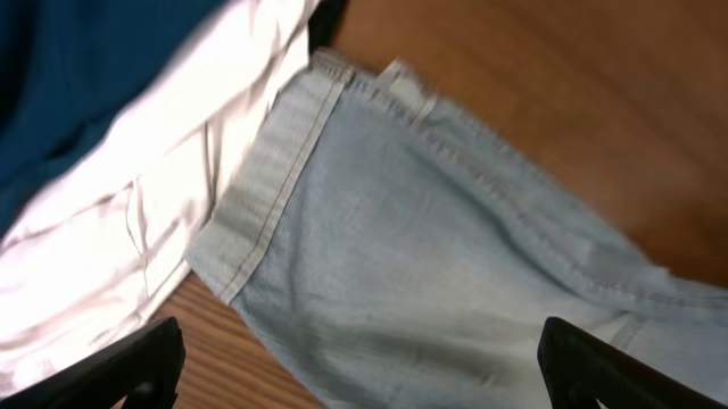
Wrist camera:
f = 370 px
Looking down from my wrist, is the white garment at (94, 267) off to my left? yes
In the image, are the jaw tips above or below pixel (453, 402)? above
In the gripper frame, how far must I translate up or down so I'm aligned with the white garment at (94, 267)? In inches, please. down by 1.7 inches
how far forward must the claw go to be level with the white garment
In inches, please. ~3.5 inches
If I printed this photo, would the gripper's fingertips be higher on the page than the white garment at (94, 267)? no
